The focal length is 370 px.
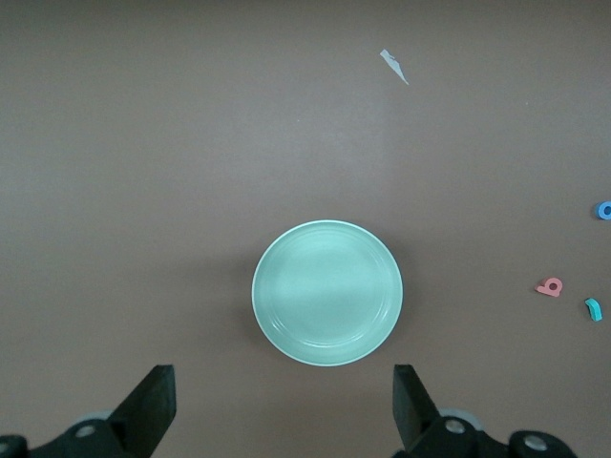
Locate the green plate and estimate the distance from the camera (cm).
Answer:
(327, 293), 50.2 cm

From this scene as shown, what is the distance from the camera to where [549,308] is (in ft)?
1.676

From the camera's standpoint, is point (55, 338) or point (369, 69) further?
point (55, 338)

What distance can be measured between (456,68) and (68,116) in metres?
0.511

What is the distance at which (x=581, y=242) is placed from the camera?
1.640 feet

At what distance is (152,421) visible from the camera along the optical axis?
12.8 cm

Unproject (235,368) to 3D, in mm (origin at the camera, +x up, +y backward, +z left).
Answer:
(-191, -520, 103)

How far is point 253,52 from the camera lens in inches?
18.62

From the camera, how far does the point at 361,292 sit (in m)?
0.501

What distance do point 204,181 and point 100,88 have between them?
180 millimetres

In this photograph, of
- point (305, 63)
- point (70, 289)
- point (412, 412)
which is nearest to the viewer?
point (412, 412)

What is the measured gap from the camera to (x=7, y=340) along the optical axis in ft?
1.691

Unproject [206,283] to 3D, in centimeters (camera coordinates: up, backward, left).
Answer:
(-7.0, -50.7, 13.9)

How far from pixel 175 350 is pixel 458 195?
44.5 cm

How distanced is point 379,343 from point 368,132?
278 mm

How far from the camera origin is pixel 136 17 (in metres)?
0.468

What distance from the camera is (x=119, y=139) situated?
48.4 centimetres

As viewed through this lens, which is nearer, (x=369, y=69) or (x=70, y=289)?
(x=369, y=69)
